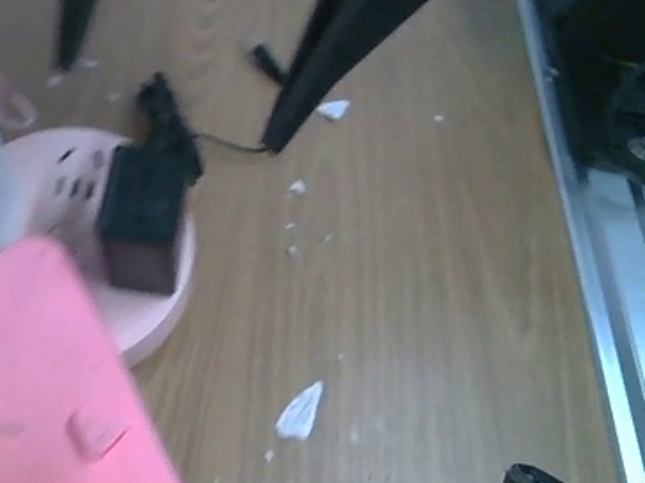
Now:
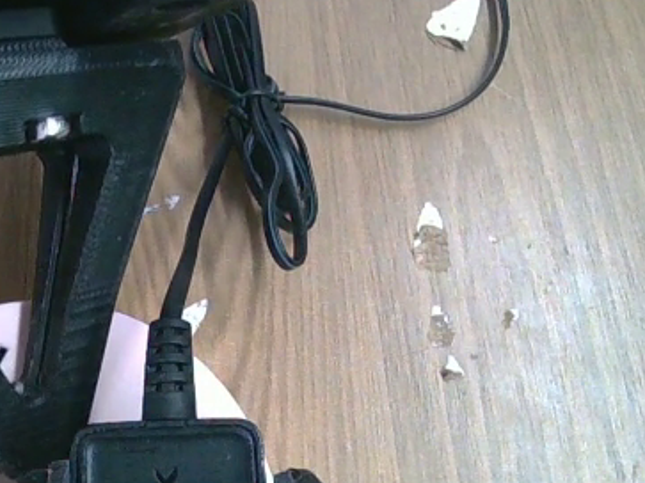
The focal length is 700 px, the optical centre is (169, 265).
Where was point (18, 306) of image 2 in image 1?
[96, 141]
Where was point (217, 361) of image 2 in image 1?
hidden
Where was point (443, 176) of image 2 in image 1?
[308, 172]
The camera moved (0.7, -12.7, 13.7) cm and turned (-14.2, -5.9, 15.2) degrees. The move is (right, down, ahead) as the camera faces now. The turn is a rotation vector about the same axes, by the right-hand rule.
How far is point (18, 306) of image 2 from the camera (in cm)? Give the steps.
Match in image 1: (96, 141)
Lens distortion: small
Corrected for the turn = (96, 141) rotated by (14.2, 5.9, -15.2) degrees = (109, -30)
Disparity in y = -30 - 306 = -336 px
Pixels from centre = -30 - 265 = -295 px
Depth = (focal length · move down - pixels from centre · move ahead) / disparity = (700 · (-12.7) - (-295) · 13.7) / (-336) = (-8890 - (-4041.5)) / (-336) = -4848.5 / (-336) = 14.4 cm
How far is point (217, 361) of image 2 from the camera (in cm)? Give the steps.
Match in image 1: hidden, so can't triangulate
Estimated depth ≈ 17.2 cm
